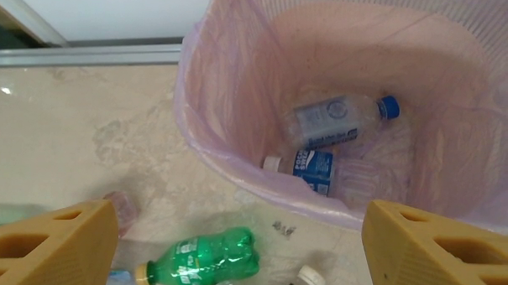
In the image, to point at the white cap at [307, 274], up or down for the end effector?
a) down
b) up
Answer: a) down
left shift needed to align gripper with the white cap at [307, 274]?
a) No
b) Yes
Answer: a) No
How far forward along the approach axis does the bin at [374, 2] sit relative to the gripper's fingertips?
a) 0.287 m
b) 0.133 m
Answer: a) 0.287 m
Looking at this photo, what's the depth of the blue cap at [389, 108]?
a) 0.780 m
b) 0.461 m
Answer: b) 0.461 m
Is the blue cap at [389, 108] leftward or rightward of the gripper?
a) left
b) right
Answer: b) right
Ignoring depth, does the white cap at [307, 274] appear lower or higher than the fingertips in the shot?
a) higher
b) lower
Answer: b) lower
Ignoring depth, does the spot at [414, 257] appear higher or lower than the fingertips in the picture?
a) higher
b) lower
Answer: b) lower
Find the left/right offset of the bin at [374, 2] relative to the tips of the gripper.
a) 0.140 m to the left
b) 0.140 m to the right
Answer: b) 0.140 m to the right
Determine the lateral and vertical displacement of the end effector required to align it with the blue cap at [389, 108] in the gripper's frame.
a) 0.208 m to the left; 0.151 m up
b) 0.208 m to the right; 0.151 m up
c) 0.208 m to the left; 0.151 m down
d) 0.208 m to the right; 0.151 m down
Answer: d) 0.208 m to the right; 0.151 m down
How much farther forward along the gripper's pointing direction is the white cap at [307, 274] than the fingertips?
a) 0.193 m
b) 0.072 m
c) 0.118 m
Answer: a) 0.193 m
